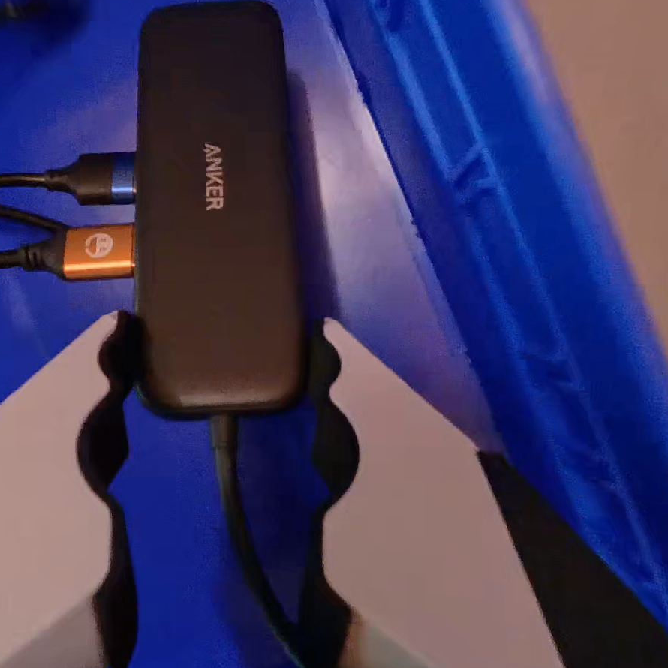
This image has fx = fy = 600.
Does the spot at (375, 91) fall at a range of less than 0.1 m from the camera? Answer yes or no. no
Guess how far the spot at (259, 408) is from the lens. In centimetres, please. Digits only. 13.3
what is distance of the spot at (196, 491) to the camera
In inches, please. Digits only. 8.6
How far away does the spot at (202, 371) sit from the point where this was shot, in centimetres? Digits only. 13.2
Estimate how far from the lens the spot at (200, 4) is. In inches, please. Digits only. 6.6
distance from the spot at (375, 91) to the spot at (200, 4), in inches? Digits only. 2.2
